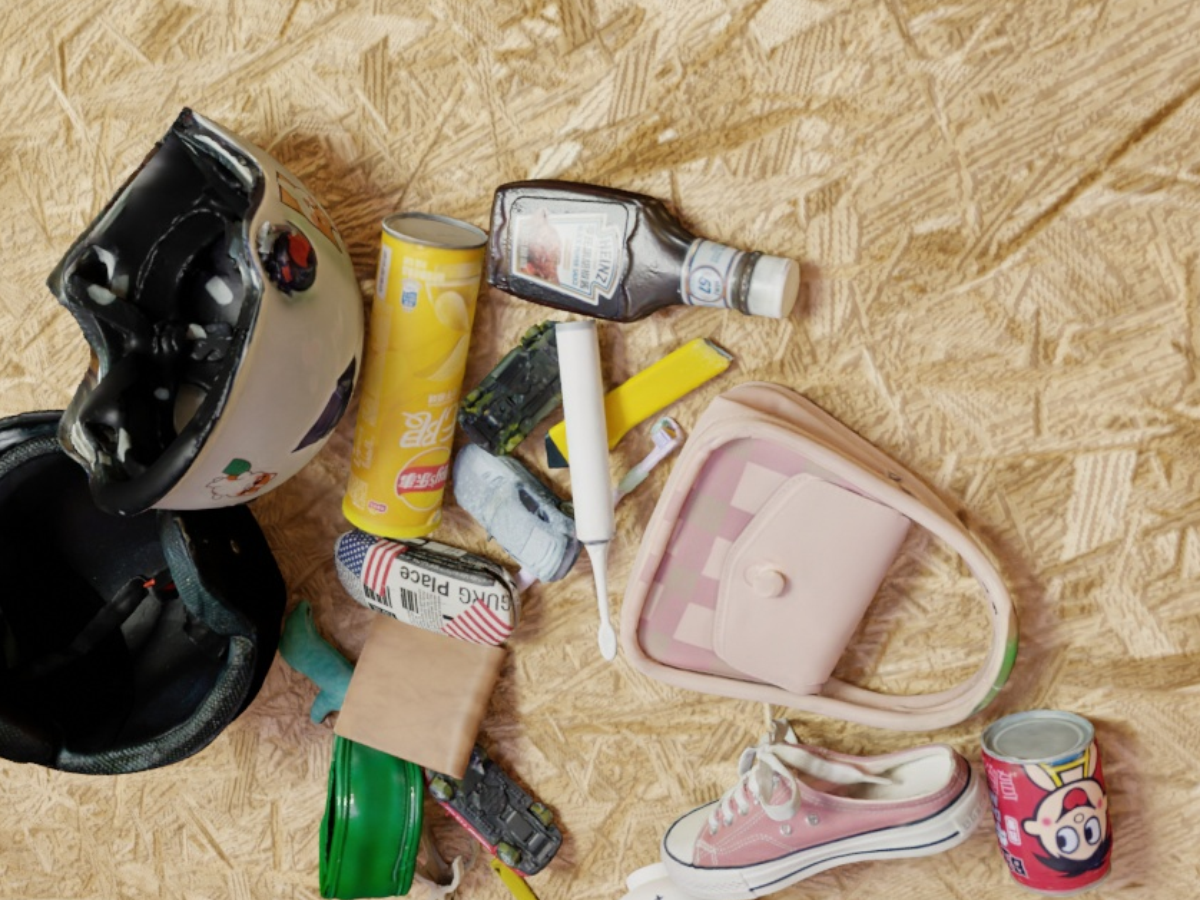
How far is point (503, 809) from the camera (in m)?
0.980
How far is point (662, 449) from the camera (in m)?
0.886
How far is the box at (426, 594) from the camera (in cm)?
96.6
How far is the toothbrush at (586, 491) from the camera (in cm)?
84.7
